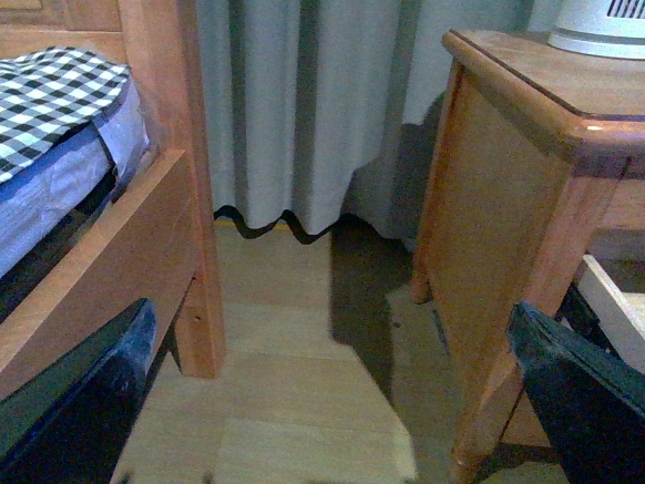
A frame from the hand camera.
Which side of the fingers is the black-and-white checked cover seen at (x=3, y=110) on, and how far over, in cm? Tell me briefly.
Close to 21.2cm left.
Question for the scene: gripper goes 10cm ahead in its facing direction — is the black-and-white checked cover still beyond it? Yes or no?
Yes
